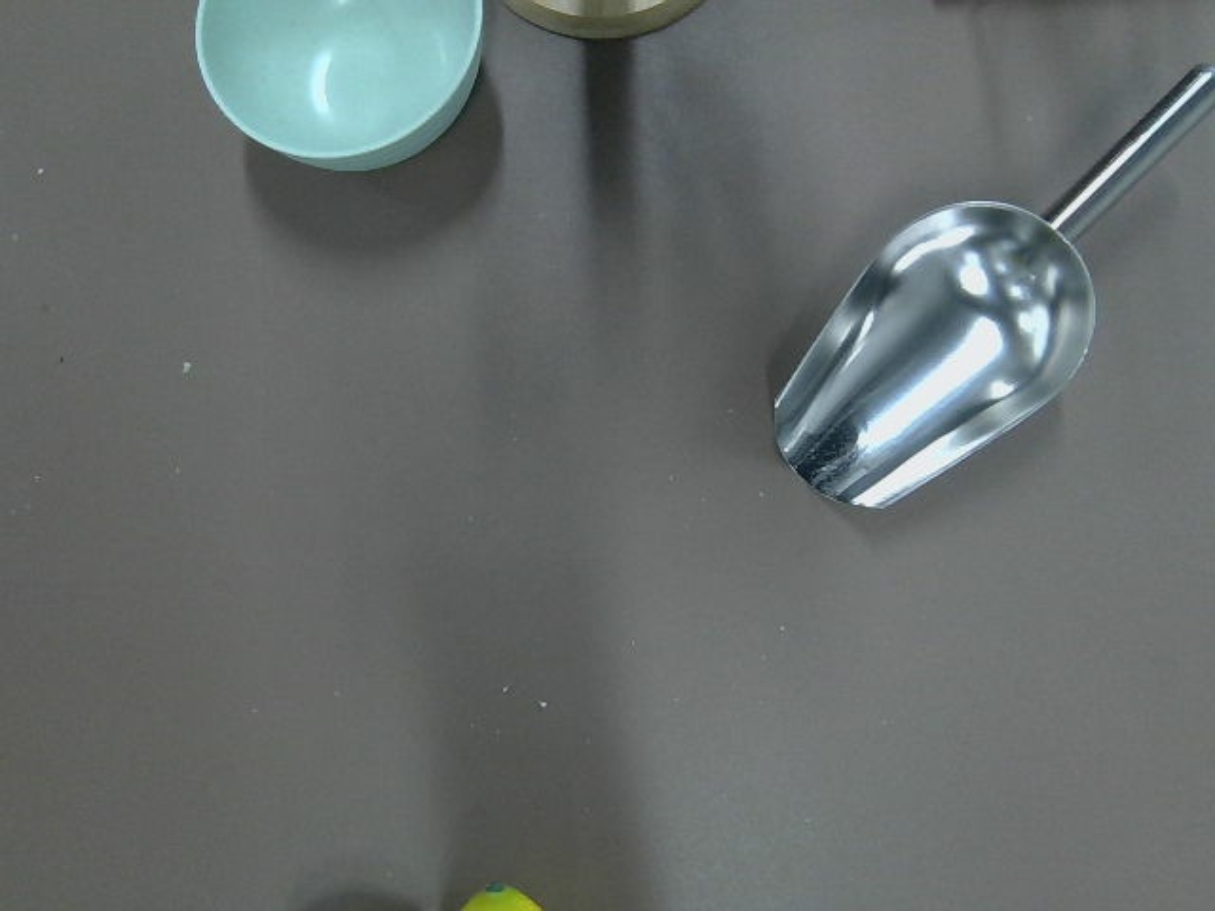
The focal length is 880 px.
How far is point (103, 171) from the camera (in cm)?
46.1
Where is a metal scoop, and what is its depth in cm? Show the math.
Location: (940, 361)
Edge pixels: (959, 203), (1073, 376)
Size in pixels = √((1073 − 959)² + (376 − 203)²) = 207 px
Physical size ≈ 9.0 cm
Depth = focal length × physical size ÷ size in pixels = 880 × 9.0 ÷ 207 = 38.3 cm
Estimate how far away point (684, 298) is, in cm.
42.9
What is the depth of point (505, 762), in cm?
41.3
